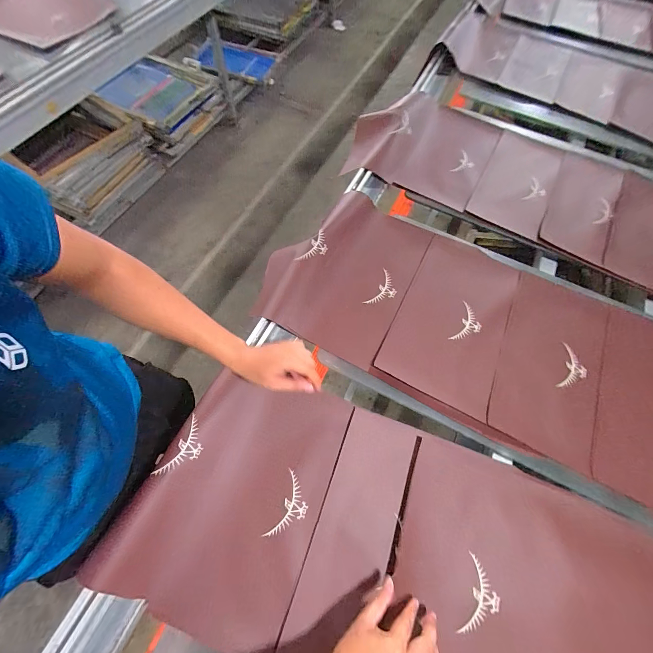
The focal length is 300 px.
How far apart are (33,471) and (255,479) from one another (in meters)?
0.33

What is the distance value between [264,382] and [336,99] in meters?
2.11

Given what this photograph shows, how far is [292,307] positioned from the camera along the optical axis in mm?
660

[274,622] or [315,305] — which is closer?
[274,622]

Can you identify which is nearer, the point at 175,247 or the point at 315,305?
the point at 315,305

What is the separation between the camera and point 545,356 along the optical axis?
629 mm

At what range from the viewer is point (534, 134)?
0.87m

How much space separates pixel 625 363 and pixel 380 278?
0.53 m

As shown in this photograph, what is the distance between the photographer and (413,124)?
0.81 meters

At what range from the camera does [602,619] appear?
1.528ft

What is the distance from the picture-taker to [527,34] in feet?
3.06

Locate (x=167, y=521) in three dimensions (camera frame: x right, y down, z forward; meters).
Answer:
(-0.244, 0.299, 0.466)

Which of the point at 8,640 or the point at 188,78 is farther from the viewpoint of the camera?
the point at 188,78

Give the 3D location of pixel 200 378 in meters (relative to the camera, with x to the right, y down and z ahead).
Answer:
(-0.551, 0.227, 1.332)

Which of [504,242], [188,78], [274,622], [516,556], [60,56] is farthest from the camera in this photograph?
[188,78]

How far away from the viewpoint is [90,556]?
42.6 centimetres

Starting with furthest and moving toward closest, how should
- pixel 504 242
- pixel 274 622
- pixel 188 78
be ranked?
pixel 188 78 → pixel 504 242 → pixel 274 622

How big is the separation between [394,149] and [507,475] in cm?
81.1

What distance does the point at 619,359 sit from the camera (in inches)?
24.46

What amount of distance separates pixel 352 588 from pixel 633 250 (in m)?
0.95

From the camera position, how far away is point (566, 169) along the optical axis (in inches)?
32.72

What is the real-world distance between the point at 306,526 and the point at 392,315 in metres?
0.42

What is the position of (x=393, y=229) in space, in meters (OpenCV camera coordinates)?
(0.160, -0.232, 0.727)
